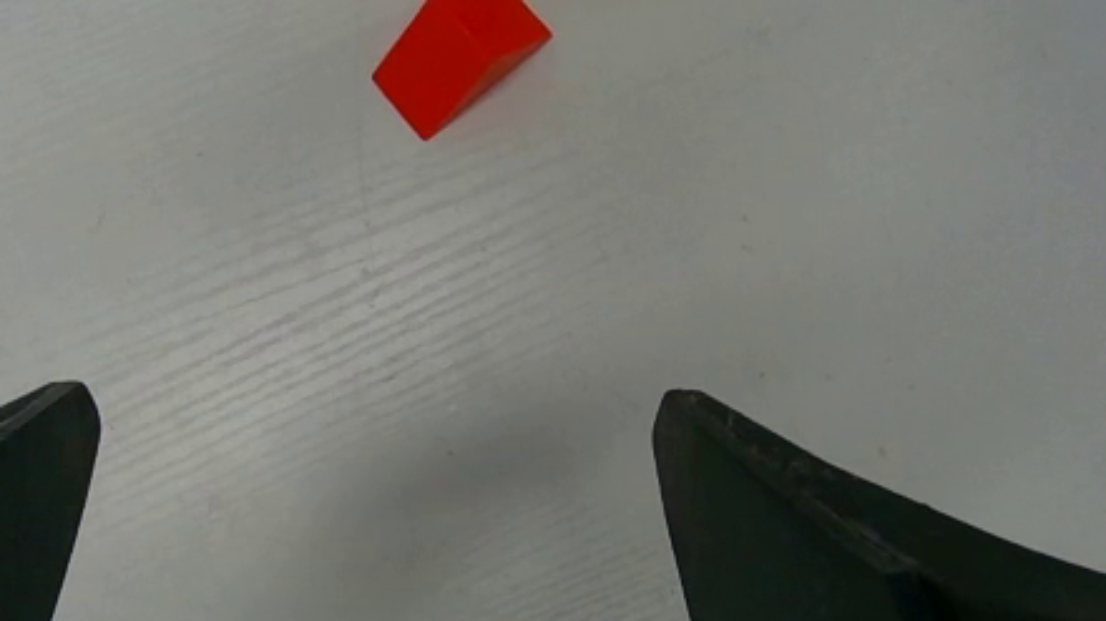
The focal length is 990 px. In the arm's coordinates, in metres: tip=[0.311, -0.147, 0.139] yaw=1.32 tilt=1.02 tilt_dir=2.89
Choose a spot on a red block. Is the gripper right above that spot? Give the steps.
Red block: at (473, 31)
Spot straight below the gripper: (392, 420)
Error right in the picture: about 0.021 m
Error up in the picture: about 0.100 m
Picture right, in the arm's axes = (cos(yaw), sin(yaw)) = (cos(1.32), sin(1.32)) = (0.248, 0.969)
Picture up, in the arm's axes = (-sin(yaw), cos(yaw)) = (-0.969, 0.248)
Move = error right * picture right + error up * picture up = 0.021 * (0.248, 0.969) + 0.100 * (-0.969, 0.248) = (-0.092, 0.045) m
Goal = tip + move = (0.311, -0.147) + (-0.092, 0.045) = (0.219, -0.102) m
Distance to move = sqrt((-0.092)^2 + 0.045^2) = 0.102 m
Lined up (within 0.02 m)? 0.102 >= 0.02, so no
